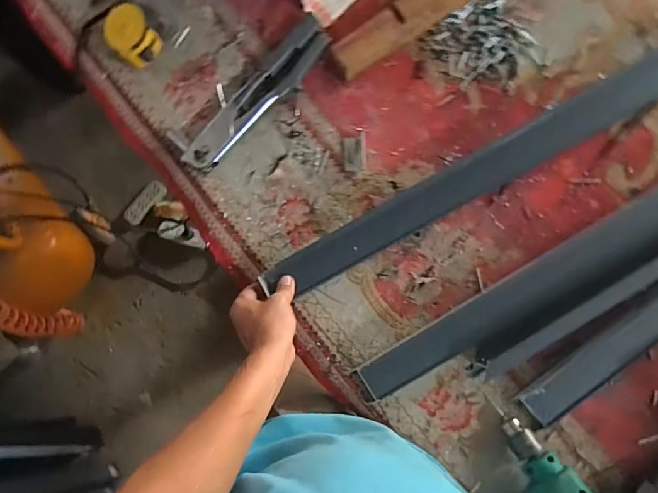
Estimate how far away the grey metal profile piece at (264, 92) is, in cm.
59.2
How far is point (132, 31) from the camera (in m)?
0.565
